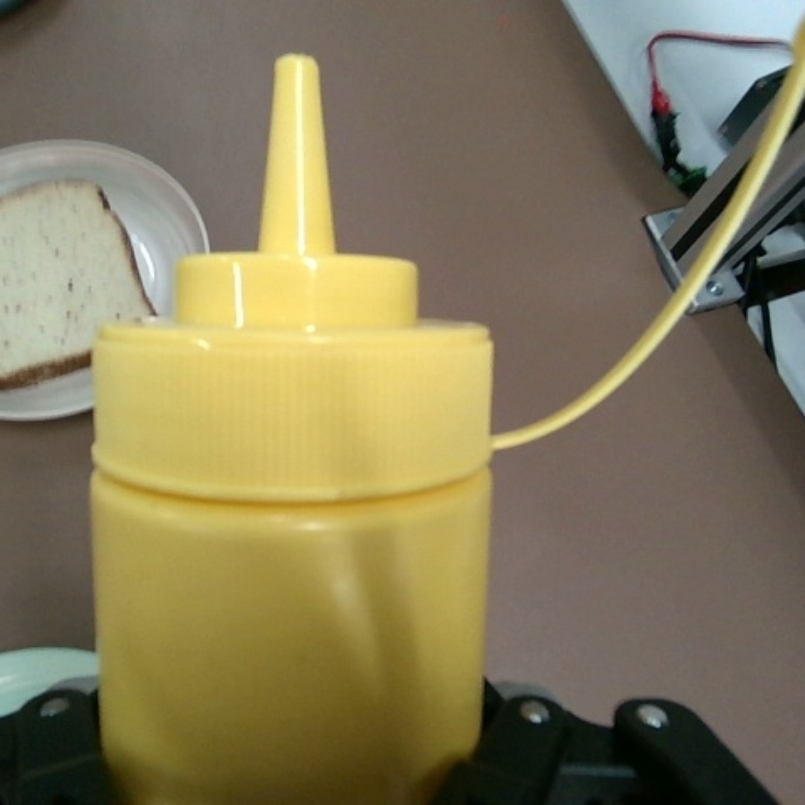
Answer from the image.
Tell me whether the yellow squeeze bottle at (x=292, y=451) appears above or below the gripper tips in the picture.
Above
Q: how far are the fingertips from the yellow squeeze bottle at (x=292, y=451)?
Around 10.9 cm
